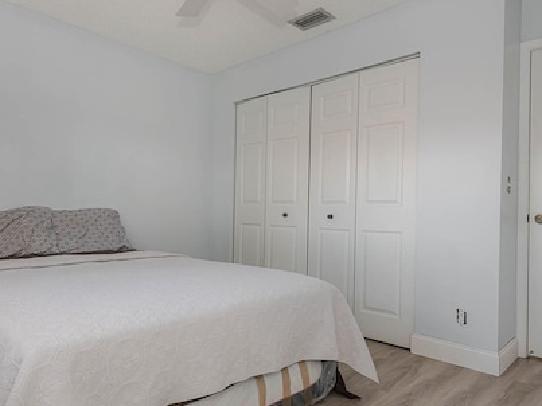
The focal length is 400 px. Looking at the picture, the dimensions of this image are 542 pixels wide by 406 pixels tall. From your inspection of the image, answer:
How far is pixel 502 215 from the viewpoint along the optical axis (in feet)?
8.26

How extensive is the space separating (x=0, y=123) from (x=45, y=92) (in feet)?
1.36

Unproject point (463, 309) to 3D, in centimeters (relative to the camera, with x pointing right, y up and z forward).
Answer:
(121, -68, 261)

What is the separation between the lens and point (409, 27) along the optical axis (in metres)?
2.90

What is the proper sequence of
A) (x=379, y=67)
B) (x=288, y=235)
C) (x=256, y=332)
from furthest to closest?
(x=288, y=235) → (x=379, y=67) → (x=256, y=332)

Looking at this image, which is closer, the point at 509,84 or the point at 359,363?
the point at 359,363

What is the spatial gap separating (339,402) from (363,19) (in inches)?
105

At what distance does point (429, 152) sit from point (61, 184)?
109 inches

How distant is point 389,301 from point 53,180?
2.74 metres

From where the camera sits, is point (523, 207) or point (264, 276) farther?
point (523, 207)

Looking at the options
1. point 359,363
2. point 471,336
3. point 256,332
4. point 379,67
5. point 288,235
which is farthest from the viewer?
point 288,235

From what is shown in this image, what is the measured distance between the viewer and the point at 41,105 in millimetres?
2982

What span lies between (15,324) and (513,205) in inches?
111

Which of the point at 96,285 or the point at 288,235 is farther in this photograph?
the point at 288,235

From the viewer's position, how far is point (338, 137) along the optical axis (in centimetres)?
331

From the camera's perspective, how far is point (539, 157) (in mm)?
2752

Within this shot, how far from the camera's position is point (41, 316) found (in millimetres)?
1204

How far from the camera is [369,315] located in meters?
3.10

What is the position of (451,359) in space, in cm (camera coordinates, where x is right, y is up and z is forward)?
(115, -101, 262)

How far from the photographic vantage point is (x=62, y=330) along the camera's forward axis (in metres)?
1.12

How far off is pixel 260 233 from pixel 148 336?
2.66m

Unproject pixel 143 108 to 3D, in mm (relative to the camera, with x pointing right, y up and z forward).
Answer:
(-1203, 883, 3679)

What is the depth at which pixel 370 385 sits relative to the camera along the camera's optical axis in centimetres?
221
